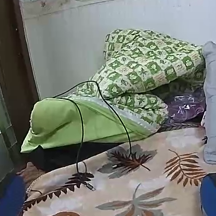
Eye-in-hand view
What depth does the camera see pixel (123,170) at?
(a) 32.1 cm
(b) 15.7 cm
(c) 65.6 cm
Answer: (c)
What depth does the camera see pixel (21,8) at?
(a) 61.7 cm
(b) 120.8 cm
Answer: (b)
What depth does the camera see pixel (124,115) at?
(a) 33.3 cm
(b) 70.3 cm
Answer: (b)
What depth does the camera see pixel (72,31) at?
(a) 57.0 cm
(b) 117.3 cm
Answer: (b)
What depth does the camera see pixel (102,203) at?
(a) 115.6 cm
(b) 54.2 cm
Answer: (b)
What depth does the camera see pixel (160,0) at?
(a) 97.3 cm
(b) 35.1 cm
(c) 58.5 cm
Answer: (a)
